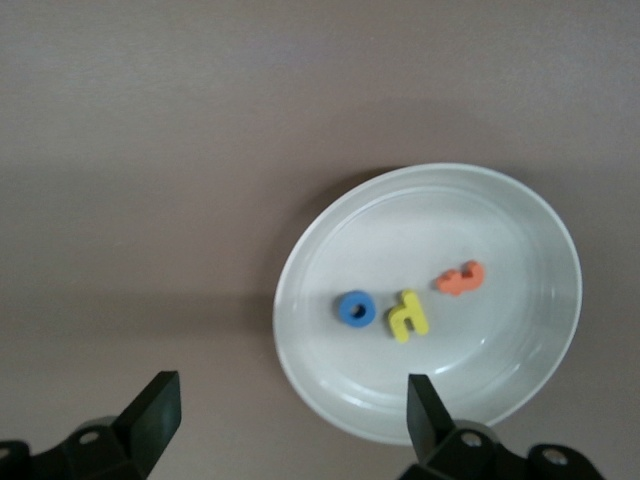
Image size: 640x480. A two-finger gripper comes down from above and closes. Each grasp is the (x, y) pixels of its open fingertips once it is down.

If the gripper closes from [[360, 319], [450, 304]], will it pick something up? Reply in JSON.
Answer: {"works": false, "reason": "blocked"}

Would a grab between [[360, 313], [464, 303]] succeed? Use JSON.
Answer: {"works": false, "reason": "blocked"}

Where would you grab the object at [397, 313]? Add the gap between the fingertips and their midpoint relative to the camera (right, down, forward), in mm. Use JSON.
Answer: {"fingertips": [[385, 275], [424, 346]], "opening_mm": 64, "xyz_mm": [58, 49, 270]}

